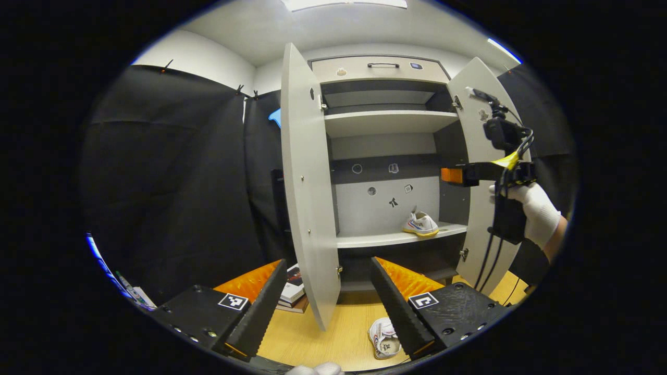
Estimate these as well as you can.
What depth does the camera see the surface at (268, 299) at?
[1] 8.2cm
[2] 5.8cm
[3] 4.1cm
1
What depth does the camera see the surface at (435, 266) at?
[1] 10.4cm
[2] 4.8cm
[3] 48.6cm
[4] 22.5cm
3
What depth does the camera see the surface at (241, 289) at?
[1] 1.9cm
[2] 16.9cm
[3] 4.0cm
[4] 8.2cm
4
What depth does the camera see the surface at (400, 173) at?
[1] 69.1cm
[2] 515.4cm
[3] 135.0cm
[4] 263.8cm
1
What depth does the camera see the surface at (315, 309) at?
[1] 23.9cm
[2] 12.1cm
1
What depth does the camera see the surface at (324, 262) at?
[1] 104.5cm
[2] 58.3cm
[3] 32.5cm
3
